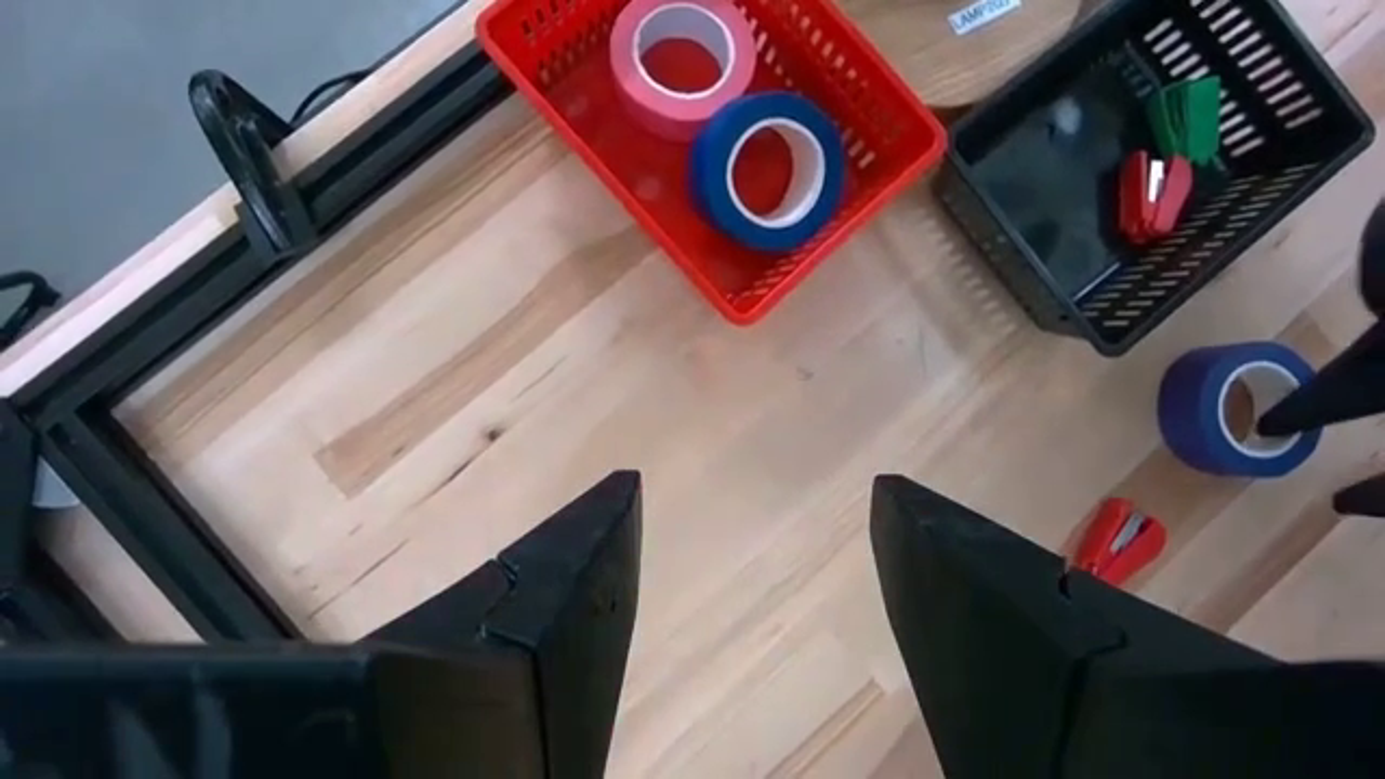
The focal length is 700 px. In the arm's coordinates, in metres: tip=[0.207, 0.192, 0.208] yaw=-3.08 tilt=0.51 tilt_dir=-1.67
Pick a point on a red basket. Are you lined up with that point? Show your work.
Red basket: pixel (546, 35)
Spot straight below the gripper: (684, 508)
Gap right in the picture ≈ -0.059 m
Gap up in the picture ≈ 0.193 m
Picture right, in the arm's axes = (cos(yaw), sin(yaw)) = (cos(-3.08), sin(-3.08)) = (-0.998, -0.062)
Picture up, in the arm's axes = (-sin(yaw), cos(yaw)) = (0.062, -0.998)
Move = gap right × picture right + gap up × picture up = -0.059 × (-0.998, -0.062) + 0.193 × (0.062, -0.998) = (0.071, -0.189) m
Goal = tip + move = (0.207, 0.192) + (0.071, -0.189) = (0.278, 0.003) m
Length of the move = √(0.071² + (-0.189)²) = 0.202 m
Lined up (within 0.02 m)? 0.202 ≥ 0.02, so no
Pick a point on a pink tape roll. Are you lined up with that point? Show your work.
Pink tape roll: pixel (684, 109)
Spot straight below the gripper: (684, 508)
Gap right in the picture ≈ -0.002 m
Gap up in the picture ≈ 0.166 m
Picture right, in the arm's axes = (cos(yaw), sin(yaw)) = (cos(-3.08), sin(-3.08)) = (-0.998, -0.062)
Picture up, in the arm's axes = (-sin(yaw), cos(yaw)) = (0.062, -0.998)
Move = gap right × picture right + gap up × picture up = -0.002 × (-0.998, -0.062) + 0.166 × (0.062, -0.998) = (0.012, -0.166) m
Goal = tip + move = (0.207, 0.192) + (0.012, -0.166) = (0.219, 0.026) m
Length of the move = √(0.012² + (-0.166)²) = 0.166 m
Lined up (within 0.02 m)? 0.166 ≥ 0.02, so no
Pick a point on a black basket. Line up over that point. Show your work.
Black basket: pixel (1026, 180)
Spot straight below the gripper: (684, 508)
Gap right in the picture ≈ 0.161 m
Gap up in the picture ≈ 0.151 m
Picture right, in the arm's axes = (cos(yaw), sin(yaw)) = (cos(-3.08), sin(-3.08)) = (-0.998, -0.062)
Picture up, in the arm's axes = (-sin(yaw), cos(yaw)) = (0.062, -0.998)
Move = gap right × picture right + gap up × picture up = 0.161 × (-0.998, -0.062) + 0.151 × (0.062, -0.998) = (-0.151, -0.161) m
Goal = tip + move = (0.207, 0.192) + (-0.151, -0.161) = (0.056, 0.031) m
Length of the move = √((-0.151)² + (-0.161)²) = 0.221 m
Lined up to begin with (within 0.02 m)? 0.221 ≥ 0.02, so no
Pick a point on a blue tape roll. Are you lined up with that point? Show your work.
Blue tape roll: pixel (775, 230)
Spot straight below the gripper: (684, 508)
Gap right in the picture ≈ 0.036 m
Gap up in the picture ≈ 0.114 m
Picture right, in the arm's axes = (cos(yaw), sin(yaw)) = (cos(-3.08), sin(-3.08)) = (-0.998, -0.062)
Picture up, in the arm's axes = (-sin(yaw), cos(yaw)) = (0.062, -0.998)
Move = gap right × picture right + gap up × picture up = 0.036 × (-0.998, -0.062) + 0.114 × (0.062, -0.998) = (-0.029, -0.116) m
Goal = tip + move = (0.207, 0.192) + (-0.029, -0.116) = (0.178, 0.076) m
Length of the move = √((-0.029)² + (-0.116)²) = 0.120 m
Lined up (within 0.02 m)? 0.120 ≥ 0.02, so no
